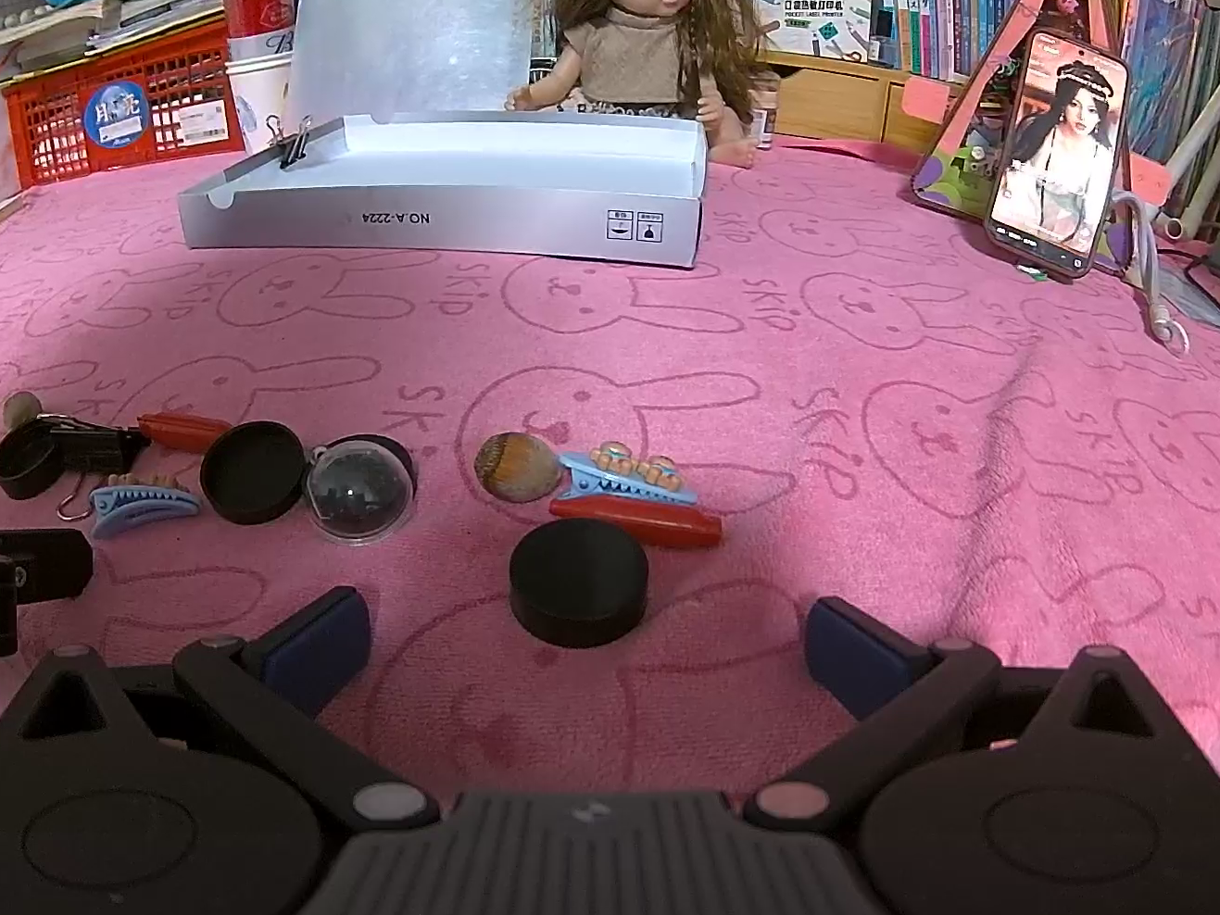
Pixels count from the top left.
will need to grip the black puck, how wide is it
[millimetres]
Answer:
It measures about 32 mm.
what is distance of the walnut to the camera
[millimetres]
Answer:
Close to 185 mm.
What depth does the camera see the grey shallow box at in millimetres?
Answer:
Around 325 mm.
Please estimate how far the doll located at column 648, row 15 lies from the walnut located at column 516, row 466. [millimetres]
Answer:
My estimate is 470 mm.
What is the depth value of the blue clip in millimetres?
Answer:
Estimated at 188 mm.
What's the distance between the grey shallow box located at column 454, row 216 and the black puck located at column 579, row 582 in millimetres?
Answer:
Around 230 mm, point to point.
